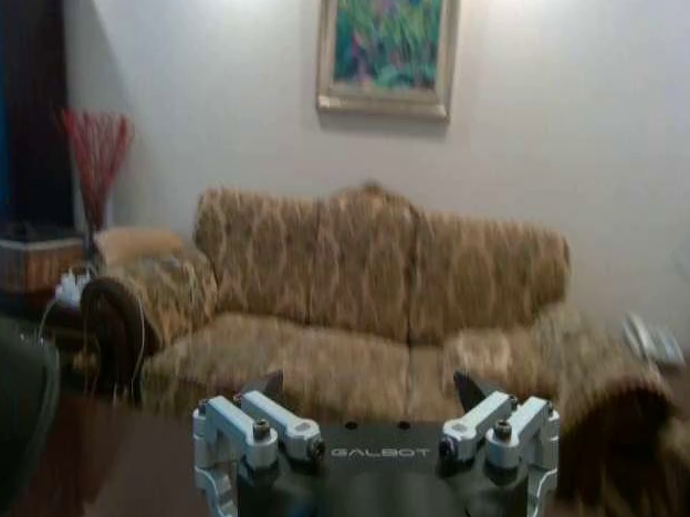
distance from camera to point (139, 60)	2.42 m
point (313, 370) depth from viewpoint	1.45 m
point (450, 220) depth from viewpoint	1.87 m
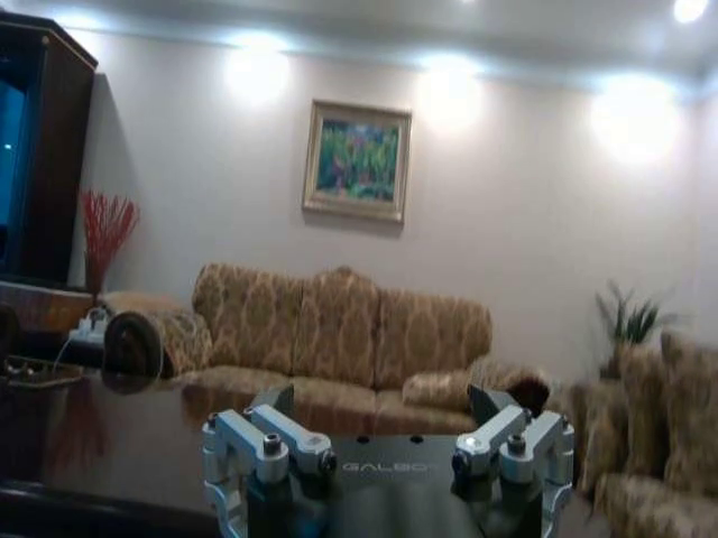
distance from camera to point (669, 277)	2.77 m
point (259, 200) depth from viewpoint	2.88 m
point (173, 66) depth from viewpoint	2.98 m
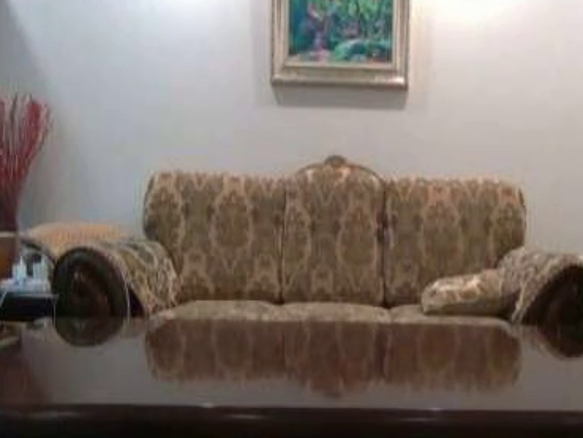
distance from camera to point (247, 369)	1.19 m
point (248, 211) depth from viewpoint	2.83 m
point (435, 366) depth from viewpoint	1.19 m
